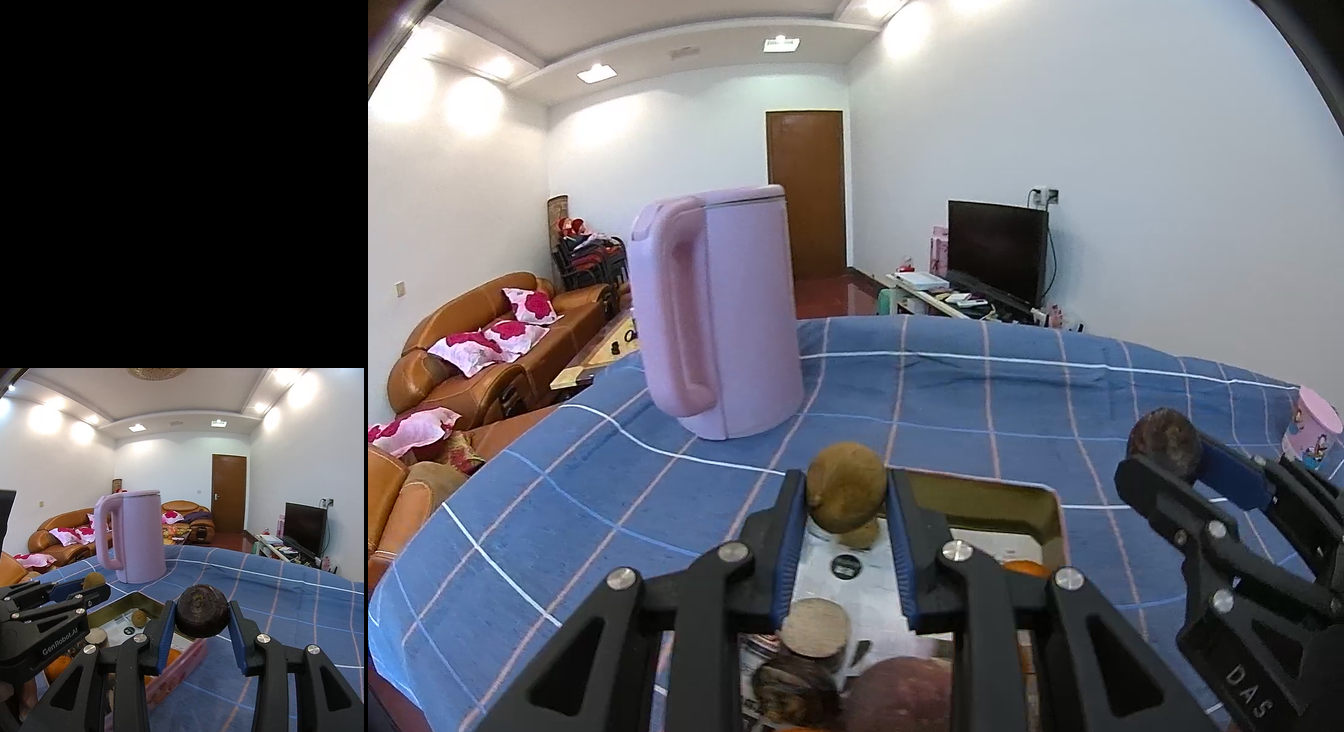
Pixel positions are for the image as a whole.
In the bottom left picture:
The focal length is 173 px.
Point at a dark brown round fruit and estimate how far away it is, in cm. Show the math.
Pixel: (202, 614)
Opposite edges: (175, 611), (229, 611)
Size in the image = 229 - 175 = 54 px
Real size ≈ 3.5 cm
Depth = focal length · real size / size in the image = 173 · 3.5 / 54 = 11.2 cm
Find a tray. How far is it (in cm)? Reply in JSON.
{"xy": [131, 601], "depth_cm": 27.1}
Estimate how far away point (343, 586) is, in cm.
26.3
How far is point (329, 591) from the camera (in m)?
0.274
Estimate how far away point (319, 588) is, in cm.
28.6
